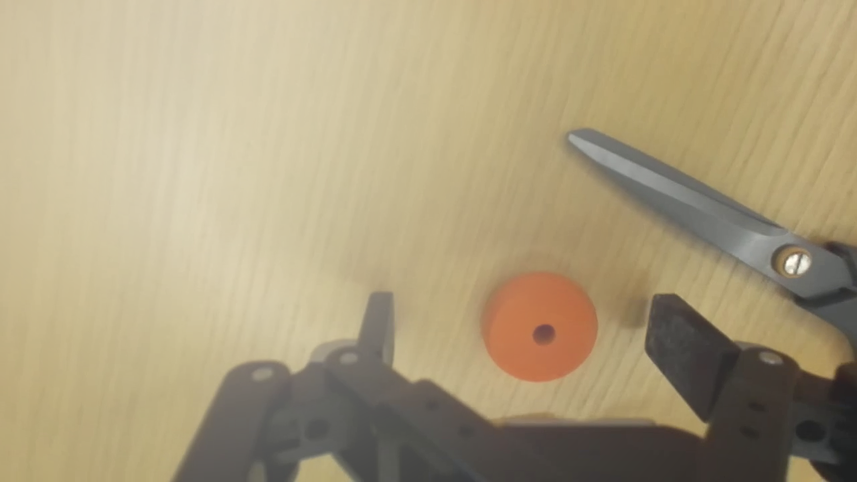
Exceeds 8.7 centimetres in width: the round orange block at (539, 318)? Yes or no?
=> No
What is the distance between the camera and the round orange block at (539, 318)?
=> Approximately 15.3 centimetres
